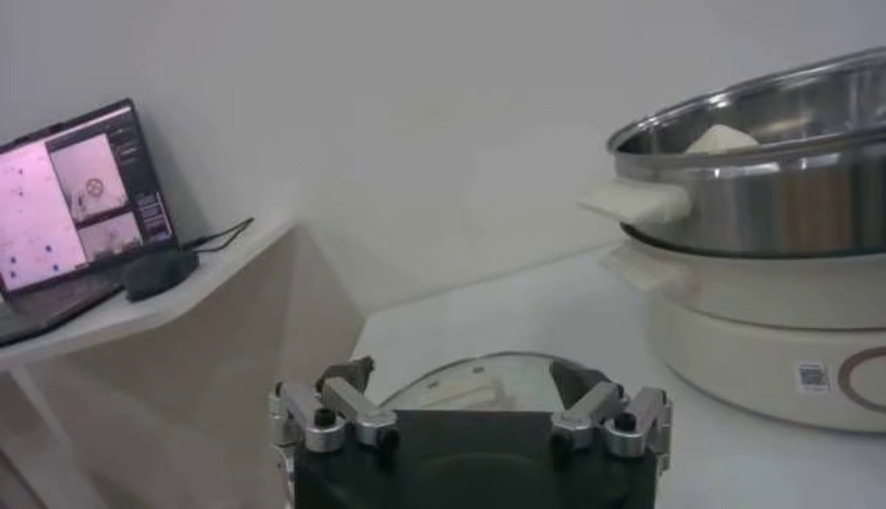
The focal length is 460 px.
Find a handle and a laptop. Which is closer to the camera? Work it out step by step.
Handle: at (634, 202), depth ≈ 33.9 cm
Laptop: at (85, 216), depth ≈ 75.3 cm
Comparison: 33.9 < 75.3
Closer to the camera: handle
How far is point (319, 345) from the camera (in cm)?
84.8
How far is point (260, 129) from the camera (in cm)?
73.0
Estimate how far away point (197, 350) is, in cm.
87.0
